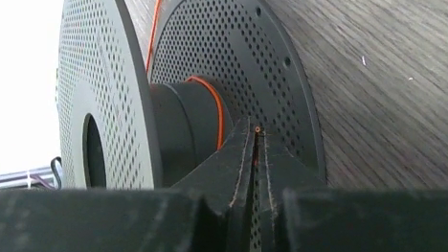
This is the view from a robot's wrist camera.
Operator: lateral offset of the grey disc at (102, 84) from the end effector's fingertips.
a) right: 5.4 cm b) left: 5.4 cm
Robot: b)
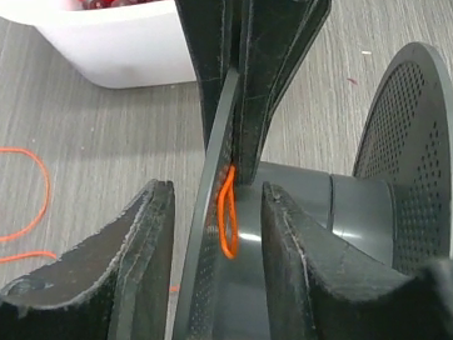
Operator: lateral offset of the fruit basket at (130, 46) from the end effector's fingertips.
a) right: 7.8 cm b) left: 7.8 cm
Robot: b)
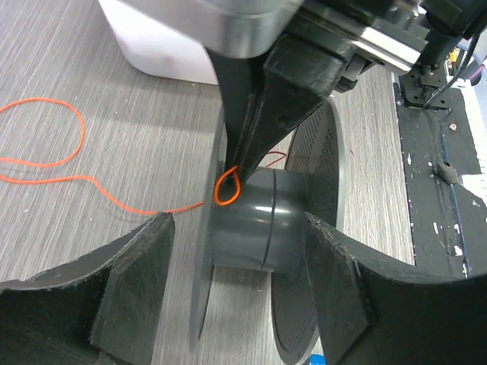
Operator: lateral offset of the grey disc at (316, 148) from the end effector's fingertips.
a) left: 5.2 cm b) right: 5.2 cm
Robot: b)
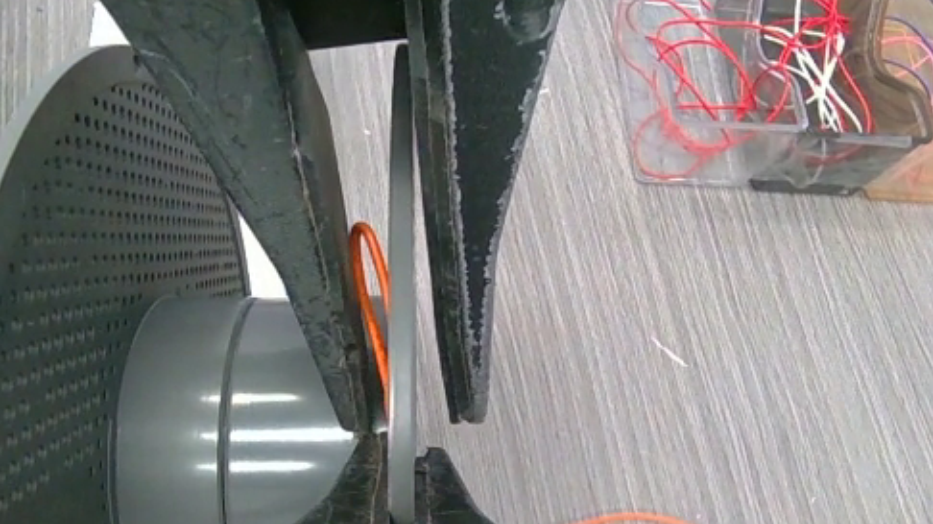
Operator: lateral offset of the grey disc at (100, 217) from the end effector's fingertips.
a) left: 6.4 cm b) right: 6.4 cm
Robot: a)
